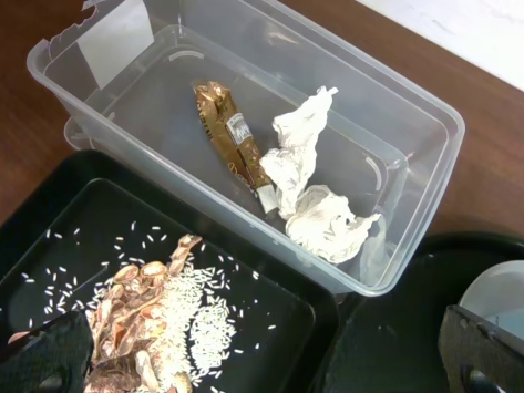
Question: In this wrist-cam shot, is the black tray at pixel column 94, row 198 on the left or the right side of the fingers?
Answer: left

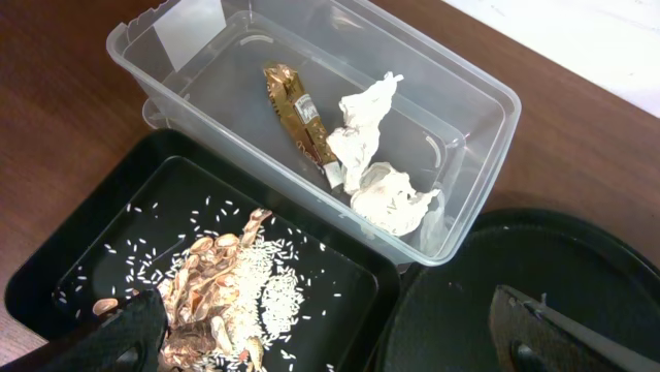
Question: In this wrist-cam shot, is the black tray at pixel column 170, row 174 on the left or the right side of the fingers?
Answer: left

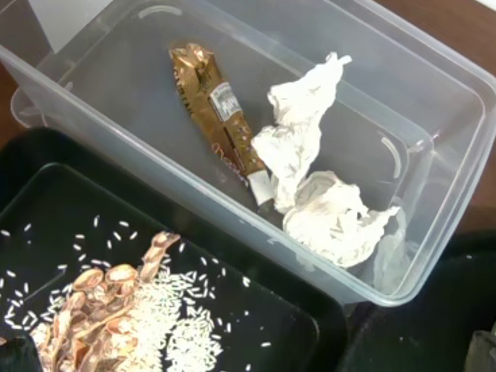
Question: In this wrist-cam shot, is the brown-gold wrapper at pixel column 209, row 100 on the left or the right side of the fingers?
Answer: left

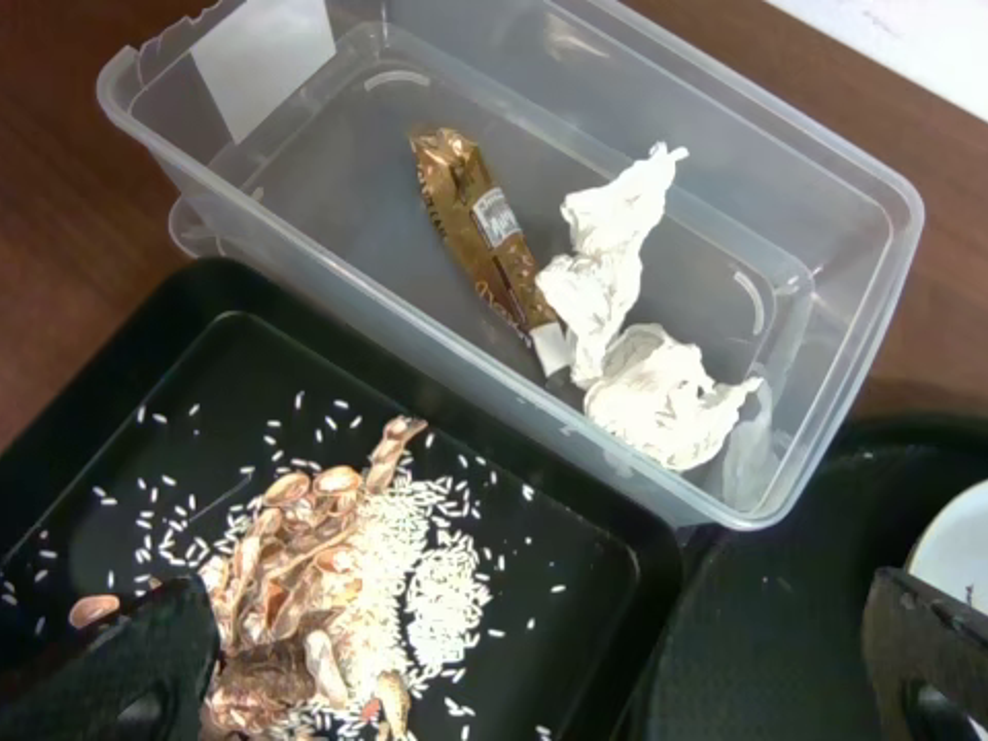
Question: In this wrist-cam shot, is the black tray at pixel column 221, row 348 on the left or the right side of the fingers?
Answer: left

